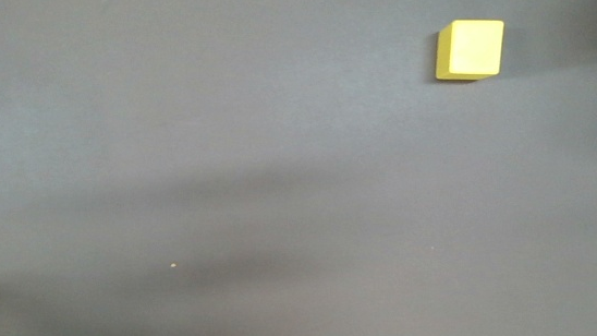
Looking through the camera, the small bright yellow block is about sixteen inches away.
